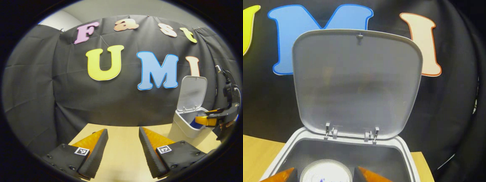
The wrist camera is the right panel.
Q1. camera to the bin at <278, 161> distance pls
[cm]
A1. 12.9

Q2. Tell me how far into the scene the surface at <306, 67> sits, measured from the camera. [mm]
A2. 169

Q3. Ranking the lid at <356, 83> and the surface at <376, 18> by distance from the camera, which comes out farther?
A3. surface at <376, 18>

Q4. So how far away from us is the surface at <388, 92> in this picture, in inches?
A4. 7.7

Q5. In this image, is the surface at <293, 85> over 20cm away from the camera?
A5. Yes.

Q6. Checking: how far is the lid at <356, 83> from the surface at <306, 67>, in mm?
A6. 74

